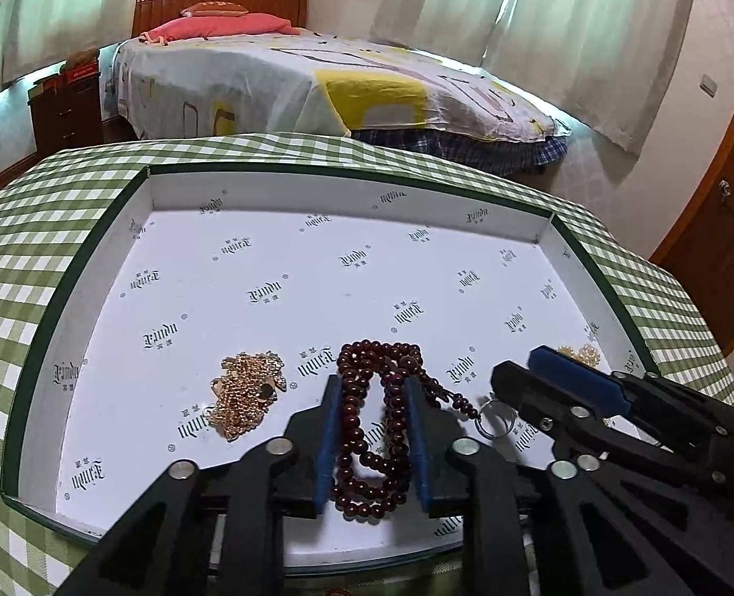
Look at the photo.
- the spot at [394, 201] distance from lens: 0.223 metres
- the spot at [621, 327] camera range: 0.176 metres
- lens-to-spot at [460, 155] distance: 0.657 metres
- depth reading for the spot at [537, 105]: 1.212 metres
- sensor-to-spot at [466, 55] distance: 1.274 metres
